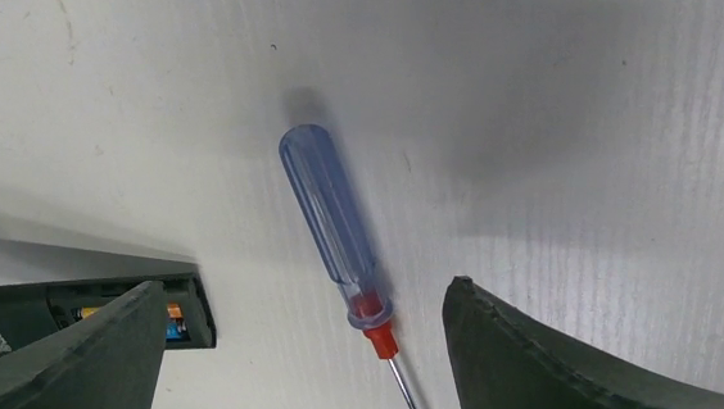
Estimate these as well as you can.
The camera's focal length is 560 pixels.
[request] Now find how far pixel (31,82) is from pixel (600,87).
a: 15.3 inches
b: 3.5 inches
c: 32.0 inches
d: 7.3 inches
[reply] d: 7.3 inches
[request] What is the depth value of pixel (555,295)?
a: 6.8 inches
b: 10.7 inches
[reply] a: 6.8 inches
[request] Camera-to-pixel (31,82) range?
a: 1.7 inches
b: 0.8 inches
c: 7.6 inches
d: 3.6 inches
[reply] c: 7.6 inches
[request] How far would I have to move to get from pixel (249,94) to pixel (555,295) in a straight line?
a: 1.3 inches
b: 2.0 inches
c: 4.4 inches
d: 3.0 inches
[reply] c: 4.4 inches
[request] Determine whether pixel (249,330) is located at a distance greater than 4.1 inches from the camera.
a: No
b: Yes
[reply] b: Yes
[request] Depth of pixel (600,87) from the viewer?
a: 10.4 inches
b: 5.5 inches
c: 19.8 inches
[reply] b: 5.5 inches
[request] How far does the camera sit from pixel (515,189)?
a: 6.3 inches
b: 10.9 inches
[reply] a: 6.3 inches
